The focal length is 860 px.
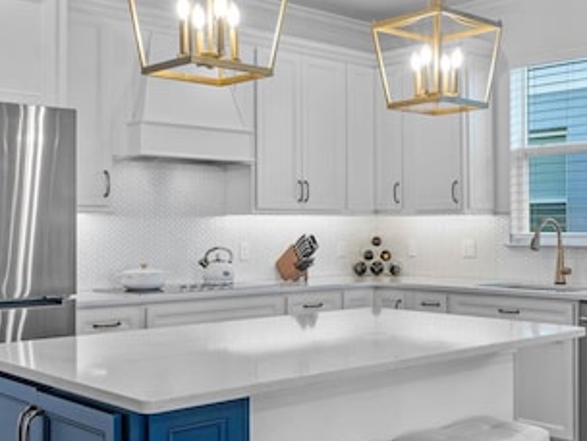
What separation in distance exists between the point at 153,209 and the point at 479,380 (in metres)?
2.92

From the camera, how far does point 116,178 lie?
17.3ft

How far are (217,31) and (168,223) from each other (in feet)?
11.1

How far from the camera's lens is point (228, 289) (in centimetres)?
519

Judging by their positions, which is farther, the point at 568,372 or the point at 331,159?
the point at 331,159

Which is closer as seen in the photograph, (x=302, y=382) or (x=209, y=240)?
(x=302, y=382)

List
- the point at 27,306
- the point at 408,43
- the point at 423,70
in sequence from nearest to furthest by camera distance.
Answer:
the point at 423,70, the point at 27,306, the point at 408,43

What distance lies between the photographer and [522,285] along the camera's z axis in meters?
5.39

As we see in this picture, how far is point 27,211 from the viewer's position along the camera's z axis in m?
4.13

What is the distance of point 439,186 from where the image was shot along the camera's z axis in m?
5.79

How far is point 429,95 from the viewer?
2.64 m

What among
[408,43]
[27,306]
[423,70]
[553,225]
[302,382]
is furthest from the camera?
[408,43]

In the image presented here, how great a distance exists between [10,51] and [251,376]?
2719 millimetres

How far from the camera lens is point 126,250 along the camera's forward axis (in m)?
5.35

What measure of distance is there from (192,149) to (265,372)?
3085mm

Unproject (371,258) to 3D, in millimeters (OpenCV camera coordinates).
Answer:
(588, 282, 6437)

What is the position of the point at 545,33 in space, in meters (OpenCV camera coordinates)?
(1.61, -1.20, 5.39)

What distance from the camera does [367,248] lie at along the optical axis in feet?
21.5

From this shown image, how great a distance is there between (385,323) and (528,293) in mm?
1816

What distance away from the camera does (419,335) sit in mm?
2892

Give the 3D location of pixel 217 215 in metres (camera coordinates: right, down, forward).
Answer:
(-0.49, -0.03, 5.76)

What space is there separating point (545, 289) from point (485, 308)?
39 cm

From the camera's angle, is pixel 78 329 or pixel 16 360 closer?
pixel 16 360
